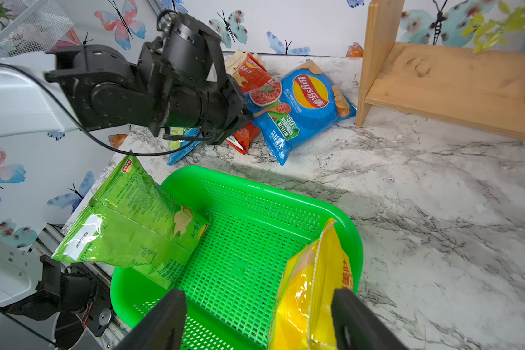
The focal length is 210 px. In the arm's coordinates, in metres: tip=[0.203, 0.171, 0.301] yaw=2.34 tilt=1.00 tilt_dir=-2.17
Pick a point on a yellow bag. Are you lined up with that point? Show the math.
Yellow bag: at (302, 342)
Going straight down, the gripper lands at: (289, 306)
Gap right in the picture: about 0.009 m
Gap up in the picture: about -0.024 m
Picture right, in the arm's axes = (cos(yaw), sin(yaw)) = (cos(2.34), sin(2.34)) = (-0.696, 0.718)
Picture up, in the arm's axes = (-sin(yaw), cos(yaw)) = (-0.718, -0.696)
Move = gap right * picture right + gap up * picture up = 0.009 * (-0.696, 0.718) + (-0.024) * (-0.718, -0.696) = (0.011, 0.023) m
Goal = tip + move = (0.203, 0.171) + (0.011, 0.023) = (0.214, 0.194) m
Distance to move = sqrt(0.011^2 + 0.023^2) = 0.025 m
Lined up (within 0.02 m)? 0.025 >= 0.02, so no
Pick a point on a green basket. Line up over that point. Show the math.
Green basket: at (265, 222)
Going straight down, the gripper lands at: (289, 306)
Gap right in the picture: about -0.064 m
Gap up in the picture: about 0.139 m
Picture right, in the arm's axes = (cos(yaw), sin(yaw)) = (cos(2.34), sin(2.34)) = (-0.696, 0.718)
Picture up, in the arm's axes = (-sin(yaw), cos(yaw)) = (-0.718, -0.696)
Move = gap right * picture right + gap up * picture up = -0.064 * (-0.696, 0.718) + 0.139 * (-0.718, -0.696) = (-0.055, -0.143) m
Goal = tip + move = (0.203, 0.171) + (-0.055, -0.143) = (0.148, 0.028) m
Distance to move = sqrt((-0.055)^2 + (-0.143)^2) = 0.153 m
Lined up already (within 0.02 m)? 0.153 >= 0.02, so no
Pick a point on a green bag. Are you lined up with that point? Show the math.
Green bag: at (134, 227)
Going straight down, the gripper lands at: (289, 306)
Gap right in the picture: about -0.235 m
Gap up in the picture: about 0.098 m
Picture right, in the arm's axes = (cos(yaw), sin(yaw)) = (cos(2.34), sin(2.34)) = (-0.696, 0.718)
Picture up, in the arm's axes = (-sin(yaw), cos(yaw)) = (-0.718, -0.696)
Move = gap right * picture right + gap up * picture up = -0.235 * (-0.696, 0.718) + 0.098 * (-0.718, -0.696) = (0.093, -0.237) m
Goal = tip + move = (0.203, 0.171) + (0.093, -0.237) = (0.296, -0.066) m
Distance to move = sqrt(0.093^2 + (-0.237)^2) = 0.255 m
Lined up (within 0.02 m)? 0.255 >= 0.02, so no
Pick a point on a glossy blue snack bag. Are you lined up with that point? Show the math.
Glossy blue snack bag: at (306, 103)
Going straight down, the gripper lands at: (289, 306)
Gap right in the picture: about 0.045 m
Gap up in the picture: about 0.332 m
Picture right, in the arm's axes = (cos(yaw), sin(yaw)) = (cos(2.34), sin(2.34)) = (-0.696, 0.718)
Picture up, in the arm's axes = (-sin(yaw), cos(yaw)) = (-0.718, -0.696)
Move = gap right * picture right + gap up * picture up = 0.045 * (-0.696, 0.718) + 0.332 * (-0.718, -0.696) = (-0.270, -0.199) m
Goal = tip + move = (0.203, 0.171) + (-0.270, -0.199) = (-0.067, -0.028) m
Distance to move = sqrt((-0.270)^2 + (-0.199)^2) = 0.335 m
Lined up (within 0.02 m)? 0.335 >= 0.02, so no
